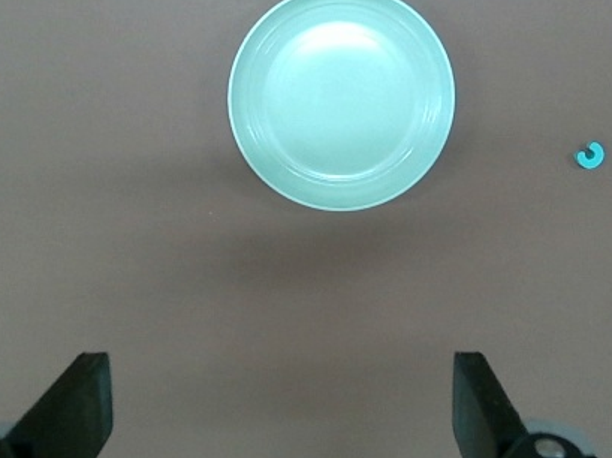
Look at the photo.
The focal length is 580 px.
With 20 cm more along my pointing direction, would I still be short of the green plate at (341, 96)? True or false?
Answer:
true
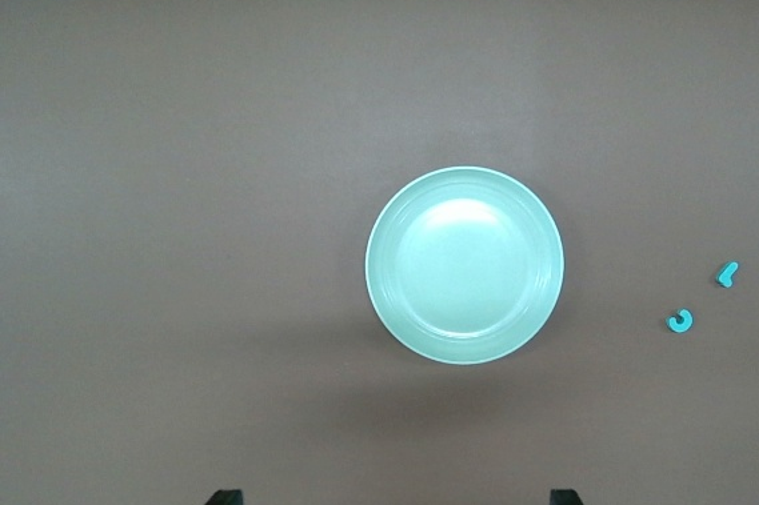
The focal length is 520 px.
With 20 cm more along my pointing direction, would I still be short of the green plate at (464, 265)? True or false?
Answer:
true
